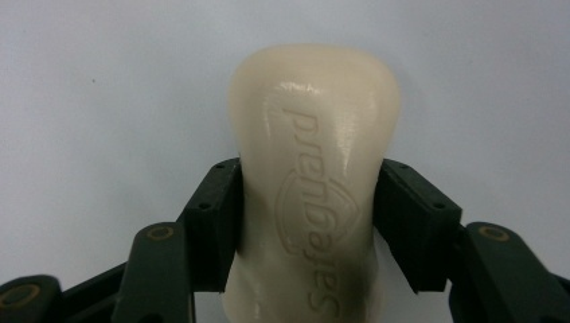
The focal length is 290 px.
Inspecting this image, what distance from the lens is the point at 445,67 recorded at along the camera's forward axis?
10.6 centimetres

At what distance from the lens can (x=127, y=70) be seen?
0.105 metres

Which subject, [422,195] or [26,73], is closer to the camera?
[422,195]

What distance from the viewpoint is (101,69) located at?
104mm

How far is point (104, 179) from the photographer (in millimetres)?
108

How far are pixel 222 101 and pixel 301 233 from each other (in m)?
0.057

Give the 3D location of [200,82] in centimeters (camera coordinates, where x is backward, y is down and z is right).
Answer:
(-10.5, -2.8, -3.0)

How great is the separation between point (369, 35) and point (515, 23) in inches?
2.09

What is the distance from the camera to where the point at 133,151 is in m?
0.107

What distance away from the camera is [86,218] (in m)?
0.109

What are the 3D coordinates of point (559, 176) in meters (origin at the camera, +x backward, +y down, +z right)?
(-0.110, 0.006, 0.104)

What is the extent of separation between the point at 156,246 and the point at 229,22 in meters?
0.080

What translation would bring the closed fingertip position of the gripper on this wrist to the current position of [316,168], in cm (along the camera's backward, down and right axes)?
(3.7, -0.5, -0.1)

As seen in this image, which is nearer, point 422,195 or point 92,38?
point 422,195

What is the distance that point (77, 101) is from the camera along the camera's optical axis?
0.345ft

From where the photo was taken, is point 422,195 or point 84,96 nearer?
point 422,195

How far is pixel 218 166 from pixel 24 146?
7.8 centimetres

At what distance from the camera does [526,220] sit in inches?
4.37

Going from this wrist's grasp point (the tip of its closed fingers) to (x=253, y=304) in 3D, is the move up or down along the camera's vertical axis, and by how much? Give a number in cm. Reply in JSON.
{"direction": "down", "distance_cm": 3.2}

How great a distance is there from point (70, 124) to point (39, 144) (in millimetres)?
14

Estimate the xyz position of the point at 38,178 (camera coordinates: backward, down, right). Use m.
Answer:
(-0.107, 0.006, -0.091)

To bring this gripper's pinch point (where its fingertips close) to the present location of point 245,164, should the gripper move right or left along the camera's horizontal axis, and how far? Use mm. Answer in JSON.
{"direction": "left", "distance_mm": 20}

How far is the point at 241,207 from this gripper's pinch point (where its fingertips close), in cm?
3.5

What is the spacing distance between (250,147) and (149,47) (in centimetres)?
5.9

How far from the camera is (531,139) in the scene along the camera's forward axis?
108mm
